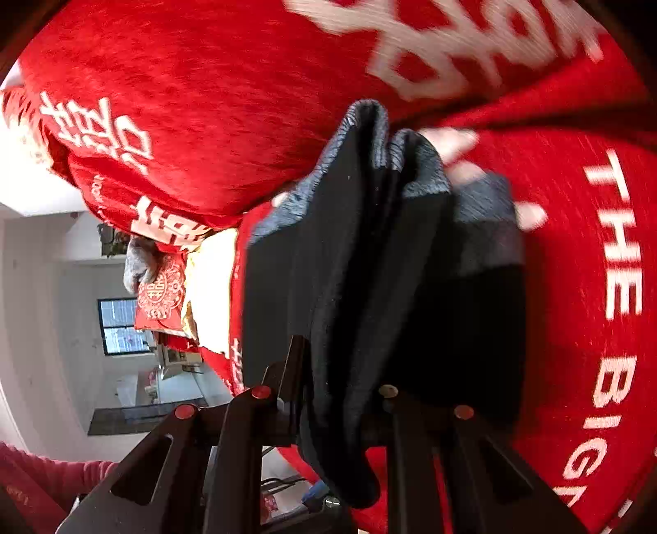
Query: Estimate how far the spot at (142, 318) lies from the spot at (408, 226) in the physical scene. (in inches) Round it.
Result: 49
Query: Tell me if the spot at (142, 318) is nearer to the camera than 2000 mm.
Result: Yes
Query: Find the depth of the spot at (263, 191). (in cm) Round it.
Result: 37
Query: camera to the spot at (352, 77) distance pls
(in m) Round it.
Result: 0.13
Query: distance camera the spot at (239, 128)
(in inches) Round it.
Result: 8
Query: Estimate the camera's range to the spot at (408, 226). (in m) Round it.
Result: 0.10
